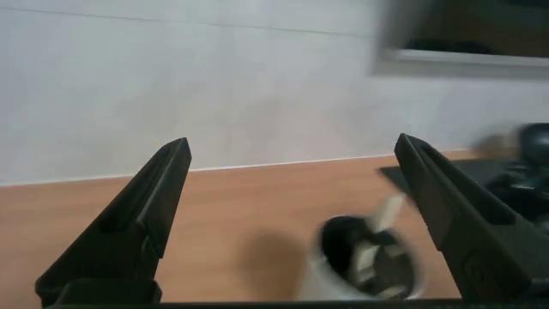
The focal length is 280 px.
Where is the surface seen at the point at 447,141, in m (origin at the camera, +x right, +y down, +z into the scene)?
(0.759, -0.070, 1.211)

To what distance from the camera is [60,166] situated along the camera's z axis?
2.445 feet

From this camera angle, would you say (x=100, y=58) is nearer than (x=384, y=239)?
No

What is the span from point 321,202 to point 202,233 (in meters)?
0.33

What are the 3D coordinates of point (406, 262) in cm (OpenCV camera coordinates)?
(17.3, 13.7, 36.2)

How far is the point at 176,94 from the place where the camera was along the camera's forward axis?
2.413 ft

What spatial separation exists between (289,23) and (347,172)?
1.650 ft

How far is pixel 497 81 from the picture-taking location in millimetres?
1095

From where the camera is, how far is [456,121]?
1.16 m

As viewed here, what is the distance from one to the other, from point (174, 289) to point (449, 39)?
3.098ft

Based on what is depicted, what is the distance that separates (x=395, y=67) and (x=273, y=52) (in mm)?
420

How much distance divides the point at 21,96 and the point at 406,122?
1161mm

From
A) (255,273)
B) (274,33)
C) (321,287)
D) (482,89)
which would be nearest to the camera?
(321,287)

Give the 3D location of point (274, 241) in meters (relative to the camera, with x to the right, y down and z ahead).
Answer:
(0.002, 0.189, 0.628)

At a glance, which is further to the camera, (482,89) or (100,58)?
(482,89)

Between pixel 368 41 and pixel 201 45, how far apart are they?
0.48 meters

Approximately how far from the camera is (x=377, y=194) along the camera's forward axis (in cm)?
85.4

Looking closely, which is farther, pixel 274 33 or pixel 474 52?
pixel 474 52

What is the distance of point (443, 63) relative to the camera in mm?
955

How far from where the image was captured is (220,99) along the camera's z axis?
0.78m

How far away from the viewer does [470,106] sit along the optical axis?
113.0cm

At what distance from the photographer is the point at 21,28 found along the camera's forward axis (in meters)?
0.57

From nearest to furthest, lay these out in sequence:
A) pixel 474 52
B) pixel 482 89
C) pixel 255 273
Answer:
pixel 255 273
pixel 474 52
pixel 482 89
